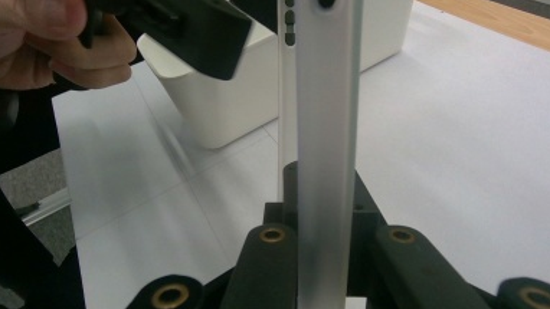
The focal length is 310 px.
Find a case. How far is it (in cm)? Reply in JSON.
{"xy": [327, 127], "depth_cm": 6.5}
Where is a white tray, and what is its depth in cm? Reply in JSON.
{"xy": [228, 99], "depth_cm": 27.5}
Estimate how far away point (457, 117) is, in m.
0.296
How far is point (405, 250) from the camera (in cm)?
7.1
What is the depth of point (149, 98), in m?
0.388
